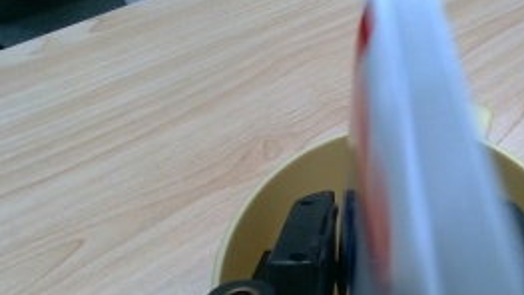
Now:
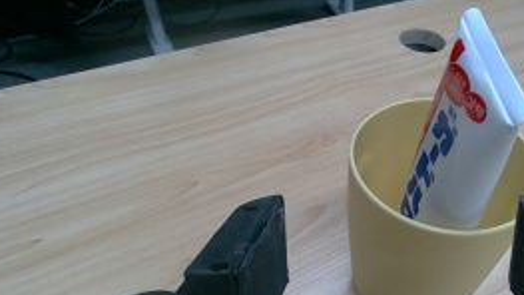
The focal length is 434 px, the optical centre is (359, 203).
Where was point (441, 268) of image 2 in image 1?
out of view
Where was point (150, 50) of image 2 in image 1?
out of view
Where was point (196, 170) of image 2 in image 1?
[82, 220]
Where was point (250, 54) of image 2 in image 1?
[166, 22]
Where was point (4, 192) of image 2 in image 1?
out of view
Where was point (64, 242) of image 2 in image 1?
out of view
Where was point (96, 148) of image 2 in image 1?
out of view
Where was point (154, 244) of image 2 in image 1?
out of view
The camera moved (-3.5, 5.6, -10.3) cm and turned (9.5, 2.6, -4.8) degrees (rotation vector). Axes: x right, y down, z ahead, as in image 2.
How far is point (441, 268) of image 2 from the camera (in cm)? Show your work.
In image 1: out of view, so can't triangulate
Depth ≈ 18.4 cm
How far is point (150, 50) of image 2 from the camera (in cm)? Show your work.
In image 1: out of view, so can't triangulate
Depth ≈ 153.3 cm
